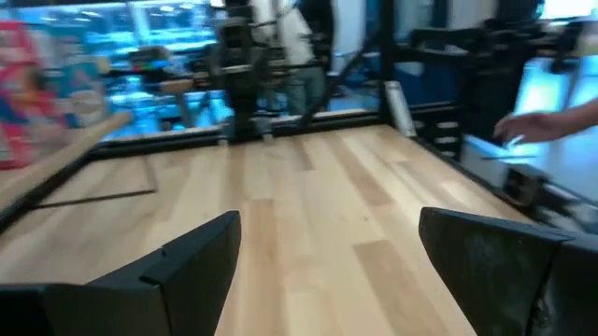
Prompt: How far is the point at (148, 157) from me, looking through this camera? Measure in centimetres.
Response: ~72.5 cm

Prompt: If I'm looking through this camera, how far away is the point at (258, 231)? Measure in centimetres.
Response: ~41.0 cm

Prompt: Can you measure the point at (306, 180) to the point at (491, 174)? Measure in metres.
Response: ~0.304 m

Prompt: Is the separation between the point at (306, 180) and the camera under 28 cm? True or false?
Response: false

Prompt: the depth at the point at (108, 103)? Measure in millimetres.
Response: ~444 mm

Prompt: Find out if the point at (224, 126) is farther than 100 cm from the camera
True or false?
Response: false

